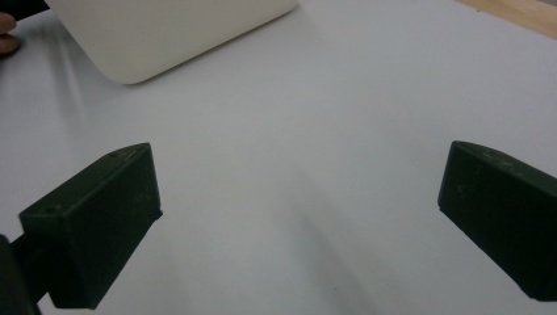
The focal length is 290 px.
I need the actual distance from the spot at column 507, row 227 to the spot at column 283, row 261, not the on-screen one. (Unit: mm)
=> 127 millimeters
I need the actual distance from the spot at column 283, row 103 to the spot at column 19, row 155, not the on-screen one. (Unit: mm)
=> 244 millimeters
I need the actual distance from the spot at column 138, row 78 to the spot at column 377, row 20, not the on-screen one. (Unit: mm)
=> 264 millimeters
